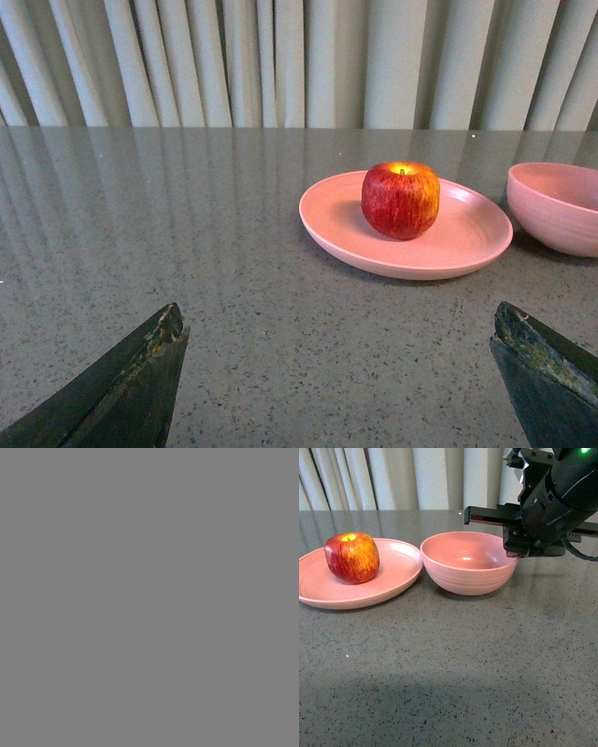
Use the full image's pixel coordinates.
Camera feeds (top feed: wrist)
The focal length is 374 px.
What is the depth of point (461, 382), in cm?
21.8
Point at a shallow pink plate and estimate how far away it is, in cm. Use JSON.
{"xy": [467, 238], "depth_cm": 34.6}
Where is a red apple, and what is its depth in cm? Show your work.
Position in the image: (401, 200)
Opposite edges: (361, 201), (439, 201)
Size in the image = 439 − 361 = 78 px
Actual size ≈ 6.7 cm
Distance from the camera = focal length × actual size / size in the image = 374 × 6.7 / 78 = 32.1 cm
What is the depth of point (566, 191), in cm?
39.5
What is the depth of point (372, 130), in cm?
70.9
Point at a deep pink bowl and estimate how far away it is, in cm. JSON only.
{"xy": [556, 206], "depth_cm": 29.6}
